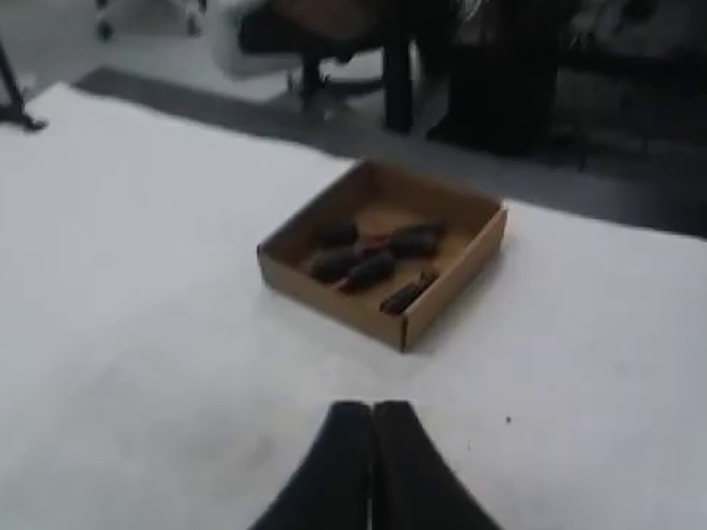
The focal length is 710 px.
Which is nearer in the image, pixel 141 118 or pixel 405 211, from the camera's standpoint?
pixel 405 211

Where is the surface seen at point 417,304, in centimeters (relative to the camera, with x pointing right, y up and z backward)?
(4.7, -2.9, -51.9)

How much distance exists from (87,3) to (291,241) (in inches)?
116.47

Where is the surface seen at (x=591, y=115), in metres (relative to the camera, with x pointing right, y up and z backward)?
(0.706, 0.443, -2.093)

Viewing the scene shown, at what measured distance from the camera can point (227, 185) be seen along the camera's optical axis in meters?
0.73

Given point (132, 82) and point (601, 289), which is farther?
point (132, 82)

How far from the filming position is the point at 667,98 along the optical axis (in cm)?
212.4

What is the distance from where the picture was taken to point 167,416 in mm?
516

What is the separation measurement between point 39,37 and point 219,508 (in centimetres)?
292.1

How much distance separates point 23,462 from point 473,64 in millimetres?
1465

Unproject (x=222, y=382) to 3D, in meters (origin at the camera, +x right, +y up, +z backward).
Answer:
(-0.097, -0.088, -0.535)

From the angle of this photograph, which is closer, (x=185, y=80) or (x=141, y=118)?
(x=141, y=118)

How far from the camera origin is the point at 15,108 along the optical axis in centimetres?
87.2

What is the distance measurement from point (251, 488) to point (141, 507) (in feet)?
0.23

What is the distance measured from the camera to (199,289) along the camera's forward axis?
2.018 feet

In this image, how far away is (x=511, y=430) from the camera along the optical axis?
1.585 feet

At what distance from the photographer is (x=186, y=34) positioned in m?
2.81

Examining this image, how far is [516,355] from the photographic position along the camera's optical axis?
0.53 meters

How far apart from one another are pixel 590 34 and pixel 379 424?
2519mm

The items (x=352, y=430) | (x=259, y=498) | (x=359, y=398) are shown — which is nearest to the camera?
(x=352, y=430)

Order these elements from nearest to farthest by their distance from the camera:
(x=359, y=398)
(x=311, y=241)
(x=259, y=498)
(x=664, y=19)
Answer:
(x=259, y=498)
(x=359, y=398)
(x=311, y=241)
(x=664, y=19)

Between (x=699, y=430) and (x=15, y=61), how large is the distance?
2877mm

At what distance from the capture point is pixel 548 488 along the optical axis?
1.474ft
